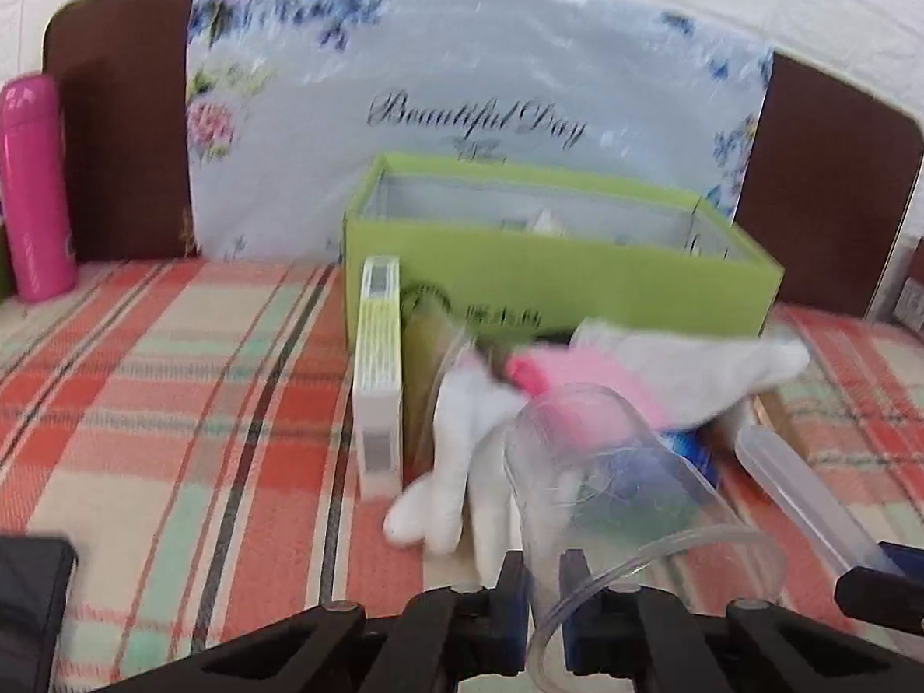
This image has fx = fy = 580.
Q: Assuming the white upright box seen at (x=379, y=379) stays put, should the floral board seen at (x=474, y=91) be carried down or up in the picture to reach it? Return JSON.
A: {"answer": "down"}
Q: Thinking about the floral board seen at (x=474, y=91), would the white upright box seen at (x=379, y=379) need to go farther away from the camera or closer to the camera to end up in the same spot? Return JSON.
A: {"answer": "farther"}
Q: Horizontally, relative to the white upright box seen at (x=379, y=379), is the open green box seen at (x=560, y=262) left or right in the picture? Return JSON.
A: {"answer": "right"}
